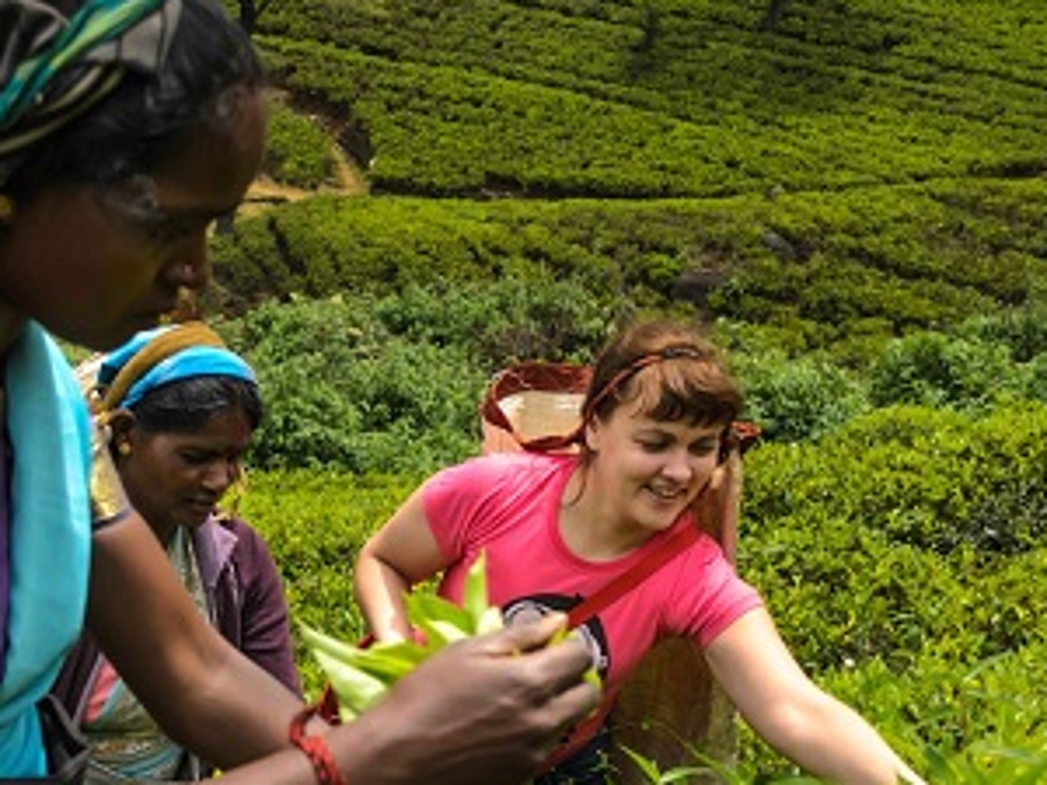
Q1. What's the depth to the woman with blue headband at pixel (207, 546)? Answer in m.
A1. 2.51

